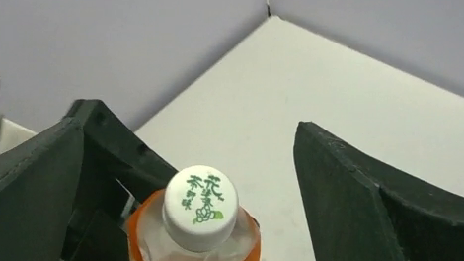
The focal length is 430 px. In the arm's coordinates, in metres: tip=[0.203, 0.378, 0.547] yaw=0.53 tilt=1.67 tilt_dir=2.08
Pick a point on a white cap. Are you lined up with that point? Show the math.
White cap: at (199, 195)
Spot straight below the gripper: (206, 177)
Gap right in the image ≈ -0.003 m
Gap up in the image ≈ -0.007 m
Image right, in the arm's axes = (cos(yaw), sin(yaw)) = (cos(0.53), sin(0.53)) = (0.863, 0.506)
Image up, in the arm's axes = (-sin(yaw), cos(yaw)) = (-0.506, 0.863)
Move = gap right × image right + gap up × image up = -0.003 × (0.863, 0.506) + (-0.007) × (-0.506, 0.863) = (0.001, -0.008) m
Goal = tip + move = (0.203, 0.378) + (0.001, -0.008) = (0.204, 0.370) m
Distance to move = √(0.001² + (-0.008)²) = 0.008 m
Lined up (within 0.02 m)? 0.008 < 0.02, so yes
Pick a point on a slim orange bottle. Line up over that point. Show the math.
Slim orange bottle: at (193, 234)
Spot straight below the gripper: (206, 177)
Gap right in the image ≈ -0.007 m
Gap up in the image ≈ -0.020 m
Image right, in the arm's axes = (cos(yaw), sin(yaw)) = (cos(0.53), sin(0.53)) = (0.863, 0.506)
Image up, in the arm's axes = (-sin(yaw), cos(yaw)) = (-0.506, 0.863)
Move = gap right × image right + gap up × image up = -0.007 × (0.863, 0.506) + (-0.020) × (-0.506, 0.863) = (0.004, -0.021) m
Goal = tip + move = (0.203, 0.378) + (0.004, -0.021) = (0.207, 0.357) m
Distance to move = √(0.004² + (-0.021)²) = 0.021 m
Lined up before moving (within 0.02 m)? 0.021 ≥ 0.02, so no
